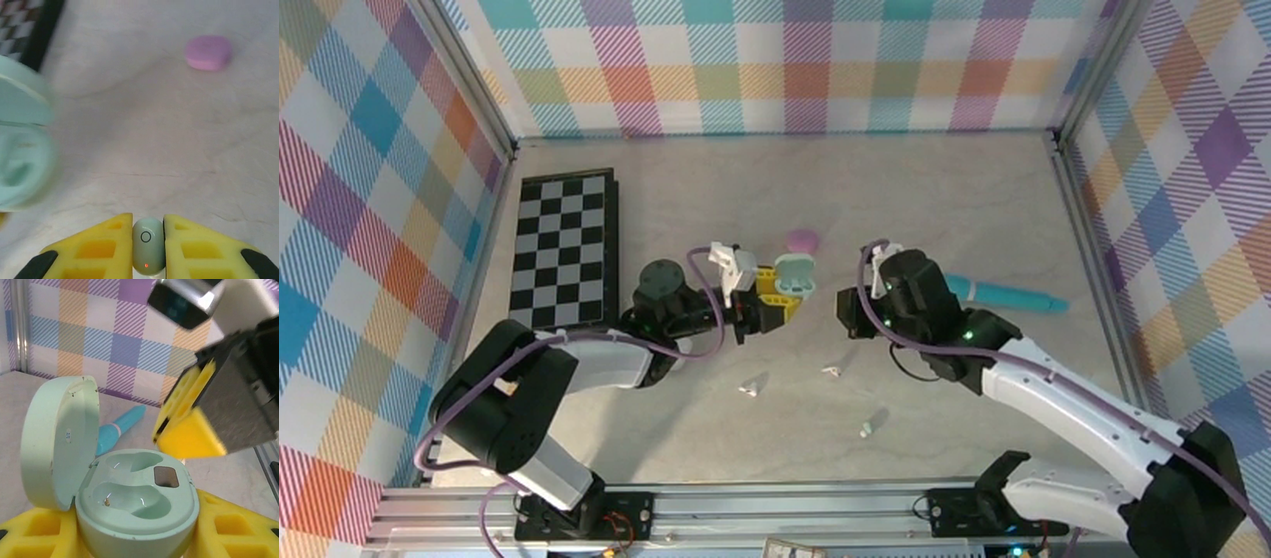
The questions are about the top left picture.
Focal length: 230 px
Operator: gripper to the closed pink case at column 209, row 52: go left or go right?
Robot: Right!
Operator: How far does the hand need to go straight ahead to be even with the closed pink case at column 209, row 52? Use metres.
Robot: Around 0.237 metres to go.
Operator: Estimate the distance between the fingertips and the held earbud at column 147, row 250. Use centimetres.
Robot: approx 1.4 centimetres
